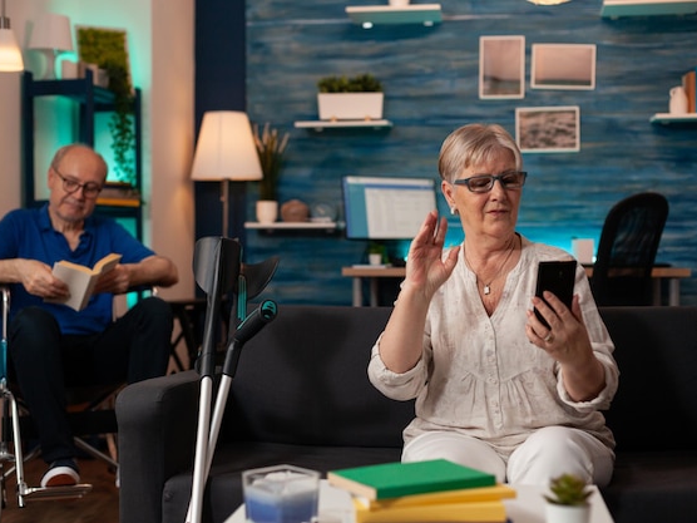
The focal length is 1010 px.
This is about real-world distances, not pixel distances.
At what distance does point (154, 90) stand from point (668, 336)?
331cm

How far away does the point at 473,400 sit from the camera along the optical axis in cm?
222

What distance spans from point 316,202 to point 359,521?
4330 mm

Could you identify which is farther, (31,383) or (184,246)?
(184,246)

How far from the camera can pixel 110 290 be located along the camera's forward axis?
3474 millimetres

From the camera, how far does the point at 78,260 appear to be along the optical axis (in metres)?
3.67

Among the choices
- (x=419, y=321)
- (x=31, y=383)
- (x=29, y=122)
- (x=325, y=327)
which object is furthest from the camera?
(x=29, y=122)

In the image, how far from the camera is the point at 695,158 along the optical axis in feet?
17.7

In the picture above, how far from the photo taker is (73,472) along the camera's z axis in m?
3.12

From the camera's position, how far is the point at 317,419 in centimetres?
262

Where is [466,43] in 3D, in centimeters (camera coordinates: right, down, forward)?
(65, -120, 556)

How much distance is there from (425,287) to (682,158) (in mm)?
3737

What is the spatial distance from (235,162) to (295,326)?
2.86m

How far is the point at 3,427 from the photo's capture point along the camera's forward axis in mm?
3094

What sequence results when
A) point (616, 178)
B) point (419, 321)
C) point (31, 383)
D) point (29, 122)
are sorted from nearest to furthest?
point (419, 321) < point (31, 383) < point (29, 122) < point (616, 178)

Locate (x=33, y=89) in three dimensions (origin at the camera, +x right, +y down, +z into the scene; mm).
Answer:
(-1388, -756, 4421)

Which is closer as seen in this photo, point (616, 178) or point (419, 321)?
point (419, 321)

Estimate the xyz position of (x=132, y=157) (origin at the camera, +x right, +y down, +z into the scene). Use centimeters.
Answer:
(-108, -52, 500)

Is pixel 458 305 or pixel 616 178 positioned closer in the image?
pixel 458 305

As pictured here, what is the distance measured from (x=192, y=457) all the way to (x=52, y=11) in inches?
119

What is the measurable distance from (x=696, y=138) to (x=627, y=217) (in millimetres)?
1425

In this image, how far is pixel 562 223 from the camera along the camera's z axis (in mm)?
5491

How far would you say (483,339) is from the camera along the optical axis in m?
2.24
